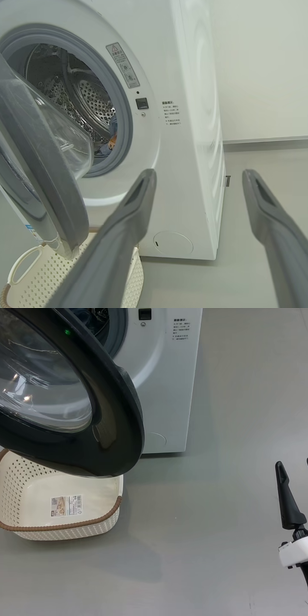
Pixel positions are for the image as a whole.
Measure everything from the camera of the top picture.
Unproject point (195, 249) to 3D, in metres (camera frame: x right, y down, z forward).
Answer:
(0.109, 0.260, 0.577)

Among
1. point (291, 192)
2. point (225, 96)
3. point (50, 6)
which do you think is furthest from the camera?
point (225, 96)

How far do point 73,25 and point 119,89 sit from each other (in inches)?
4.89

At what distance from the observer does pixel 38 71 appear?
671mm

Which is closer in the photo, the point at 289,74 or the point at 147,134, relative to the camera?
the point at 147,134

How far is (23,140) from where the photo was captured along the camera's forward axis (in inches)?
9.55

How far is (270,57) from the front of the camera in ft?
2.770

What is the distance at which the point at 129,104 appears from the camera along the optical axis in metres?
0.459

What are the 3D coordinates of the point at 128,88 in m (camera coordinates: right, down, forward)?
(-0.045, -0.123, 0.444)

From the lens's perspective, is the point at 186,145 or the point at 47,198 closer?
the point at 47,198

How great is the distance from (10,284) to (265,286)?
60.4 cm

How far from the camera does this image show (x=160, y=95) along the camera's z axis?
0.412 m

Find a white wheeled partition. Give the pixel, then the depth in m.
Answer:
(295, 60), 0.819 m

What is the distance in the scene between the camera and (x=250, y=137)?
39.98 inches

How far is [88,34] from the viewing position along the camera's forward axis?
1.380 feet

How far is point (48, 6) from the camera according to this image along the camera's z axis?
0.419 metres

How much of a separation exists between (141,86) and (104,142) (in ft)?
1.045

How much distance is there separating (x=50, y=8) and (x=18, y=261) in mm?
550
